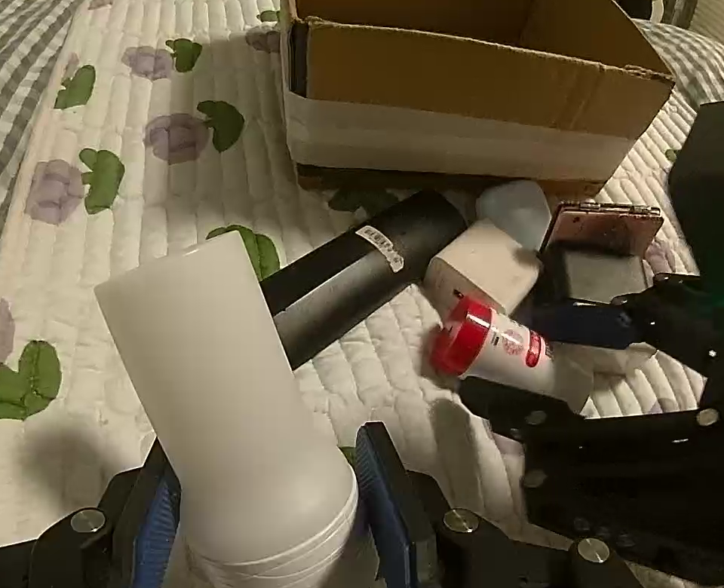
What is the Euclidean distance between the spot at 53,354 and the spot at 107,270, in m?
0.058

Could you estimate how far the spot at 628,182 is from the camera, in m?
0.296

Tell me the distance between the camera and the spot at 53,354. Report lengths in m.
0.144

